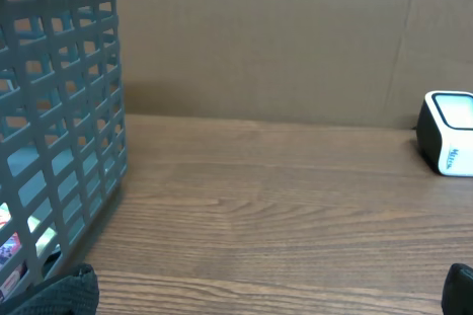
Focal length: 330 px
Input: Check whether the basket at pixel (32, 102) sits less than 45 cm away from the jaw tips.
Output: yes
